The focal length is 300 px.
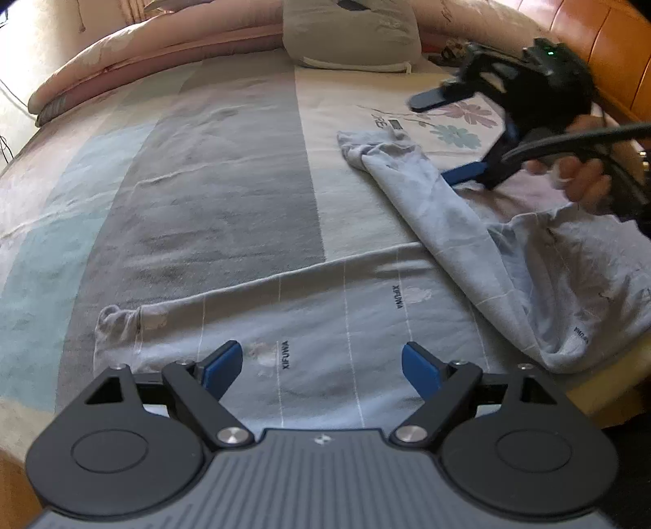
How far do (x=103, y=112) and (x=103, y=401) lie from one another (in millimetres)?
750

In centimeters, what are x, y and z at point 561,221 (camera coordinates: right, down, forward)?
(25.5, -5.7, 24.6)

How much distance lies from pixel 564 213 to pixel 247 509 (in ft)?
1.202

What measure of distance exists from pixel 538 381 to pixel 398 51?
2.094 ft

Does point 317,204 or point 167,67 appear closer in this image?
point 317,204

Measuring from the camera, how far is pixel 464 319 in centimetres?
19.5

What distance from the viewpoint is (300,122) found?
14.17 inches

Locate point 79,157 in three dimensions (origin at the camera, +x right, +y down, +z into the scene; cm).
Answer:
(-43.0, -20.8, 37.7)

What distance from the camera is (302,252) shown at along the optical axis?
0.234 meters

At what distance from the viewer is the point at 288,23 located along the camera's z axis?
470mm

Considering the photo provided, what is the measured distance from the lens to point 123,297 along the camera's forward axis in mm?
215

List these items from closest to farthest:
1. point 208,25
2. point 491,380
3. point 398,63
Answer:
point 491,380 < point 398,63 < point 208,25

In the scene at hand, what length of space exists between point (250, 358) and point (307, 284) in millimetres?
64

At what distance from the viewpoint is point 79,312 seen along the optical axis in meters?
0.206

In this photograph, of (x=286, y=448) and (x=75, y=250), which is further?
(x=75, y=250)

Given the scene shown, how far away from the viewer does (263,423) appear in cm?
16.3

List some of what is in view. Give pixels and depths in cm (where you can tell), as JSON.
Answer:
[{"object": "wooden headboard", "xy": [601, 49]}, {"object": "grey pillow", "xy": [349, 32], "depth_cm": 46.5}, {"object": "rolled pink quilt", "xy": [162, 41], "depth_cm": 55.9}, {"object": "patterned bed sheet", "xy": [212, 195], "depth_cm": 27.8}]

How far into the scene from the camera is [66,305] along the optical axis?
21.0 cm
